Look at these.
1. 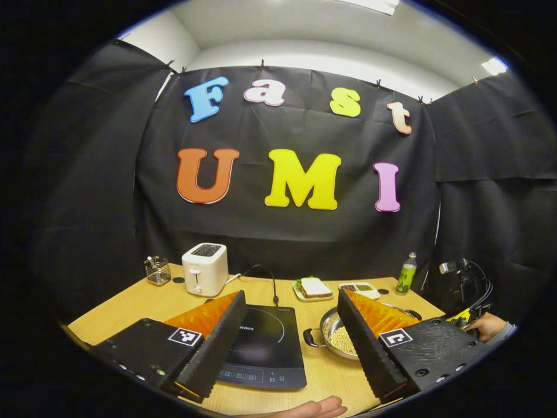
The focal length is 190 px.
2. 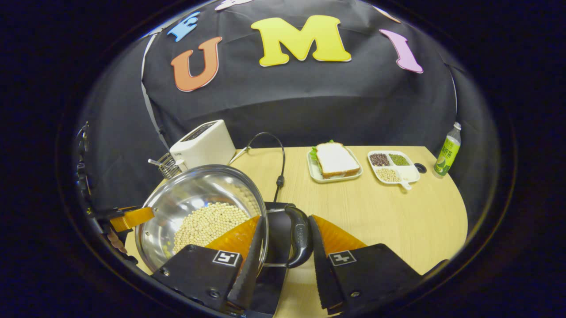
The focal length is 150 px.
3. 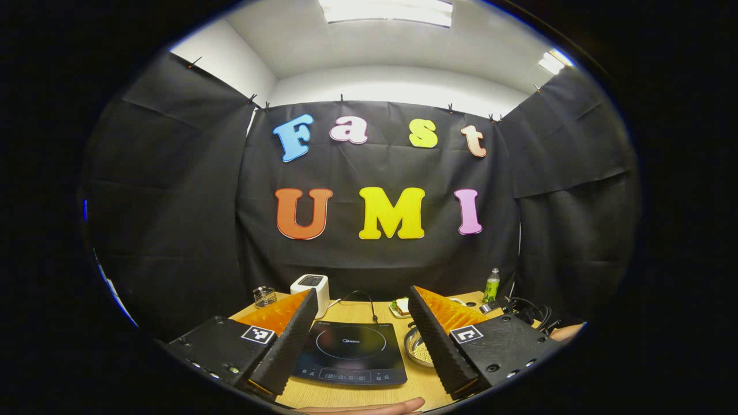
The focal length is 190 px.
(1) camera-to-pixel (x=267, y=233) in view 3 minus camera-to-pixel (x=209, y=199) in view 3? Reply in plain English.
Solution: Along the optical axis, pixel (x=267, y=233) in view 3 lies beyond pixel (x=209, y=199) in view 3 by 0.208 m.
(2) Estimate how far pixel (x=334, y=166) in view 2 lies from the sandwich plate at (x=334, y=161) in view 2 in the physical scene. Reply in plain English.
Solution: The straight-line distance between the sandwich plate at (x=334, y=161) in view 2 and pixel (x=334, y=166) in view 2 is 0.023 m.
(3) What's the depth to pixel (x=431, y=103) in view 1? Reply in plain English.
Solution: The photo places pixel (x=431, y=103) in view 1 at a depth of 0.781 m.
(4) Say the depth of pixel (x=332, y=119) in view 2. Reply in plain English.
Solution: Seen from the camera, pixel (x=332, y=119) in view 2 lies at a depth of 0.546 m.
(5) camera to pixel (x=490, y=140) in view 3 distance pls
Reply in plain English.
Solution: The camera depth at pixel (x=490, y=140) in view 3 is 1.010 m.
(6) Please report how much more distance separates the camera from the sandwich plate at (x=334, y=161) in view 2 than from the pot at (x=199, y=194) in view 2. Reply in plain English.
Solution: Subtracting the depth of the pot at (x=199, y=194) in view 2 from that of the sandwich plate at (x=334, y=161) in view 2 gives 0.135 m.
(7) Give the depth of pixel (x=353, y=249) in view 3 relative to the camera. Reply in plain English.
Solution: The distance from the camera to pixel (x=353, y=249) in view 3 comes out to 0.893 m.
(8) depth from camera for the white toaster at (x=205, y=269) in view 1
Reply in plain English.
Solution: Looking through the camera, the white toaster at (x=205, y=269) in view 1 is about 0.516 m away.
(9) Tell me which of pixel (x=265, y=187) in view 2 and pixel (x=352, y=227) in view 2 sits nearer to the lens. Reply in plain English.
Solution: Looking at pixel (x=265, y=187) in view 2 and pixel (x=352, y=227) in view 2, the camera sits closer to pixel (x=352, y=227) in view 2.
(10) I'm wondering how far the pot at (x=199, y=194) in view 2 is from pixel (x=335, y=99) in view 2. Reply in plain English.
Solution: Measured in 3D, the distance from pixel (x=335, y=99) in view 2 to the pot at (x=199, y=194) in view 2 is 0.574 m.
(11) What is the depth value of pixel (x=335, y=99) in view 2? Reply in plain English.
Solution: The z-distance from the camera to pixel (x=335, y=99) in view 2 is 0.491 m.
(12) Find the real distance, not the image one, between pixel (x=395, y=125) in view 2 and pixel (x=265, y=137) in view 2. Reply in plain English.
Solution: The segment joining pixel (x=395, y=125) in view 2 and pixel (x=265, y=137) in view 2 has a length of 0.626 m.
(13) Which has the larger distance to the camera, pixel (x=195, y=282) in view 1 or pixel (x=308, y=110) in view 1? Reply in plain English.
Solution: Measured from the camera, the farther of pixel (x=195, y=282) in view 1 and pixel (x=308, y=110) in view 1 is pixel (x=308, y=110) in view 1.
